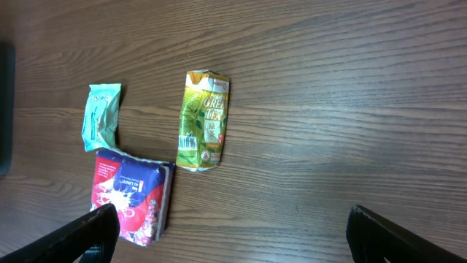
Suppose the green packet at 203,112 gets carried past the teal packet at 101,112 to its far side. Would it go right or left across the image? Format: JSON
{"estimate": "left"}
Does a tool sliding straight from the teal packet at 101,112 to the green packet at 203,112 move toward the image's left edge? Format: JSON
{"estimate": "no"}
